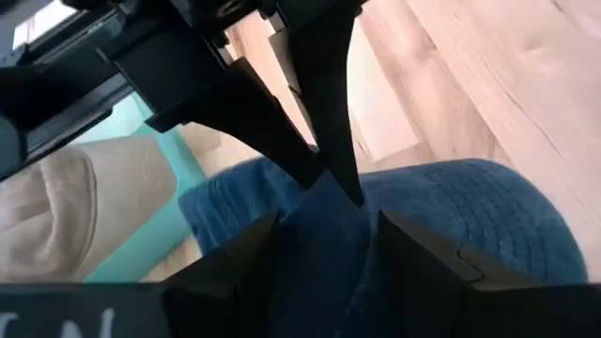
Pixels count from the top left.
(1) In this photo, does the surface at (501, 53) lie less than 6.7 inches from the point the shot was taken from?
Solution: No.
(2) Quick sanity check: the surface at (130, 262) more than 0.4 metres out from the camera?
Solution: No.
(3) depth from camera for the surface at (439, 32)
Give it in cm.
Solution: 27.7 centimetres.
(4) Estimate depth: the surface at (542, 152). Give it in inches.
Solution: 8.7 inches.
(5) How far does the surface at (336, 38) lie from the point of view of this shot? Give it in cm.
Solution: 8.3 centimetres.
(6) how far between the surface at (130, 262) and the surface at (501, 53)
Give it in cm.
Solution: 37.2 centimetres.
